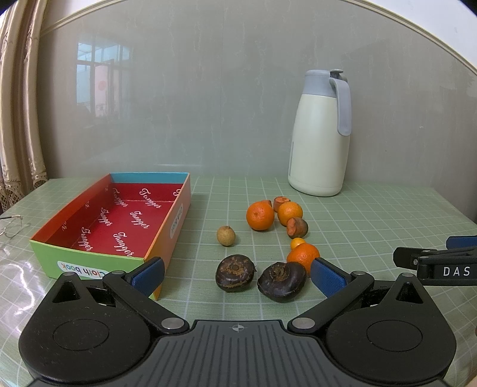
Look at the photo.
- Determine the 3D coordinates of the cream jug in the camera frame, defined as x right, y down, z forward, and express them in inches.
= (6.2, -5.4, 15.6)
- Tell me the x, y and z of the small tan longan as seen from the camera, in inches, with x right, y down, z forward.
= (-0.6, 1.5, 11.2)
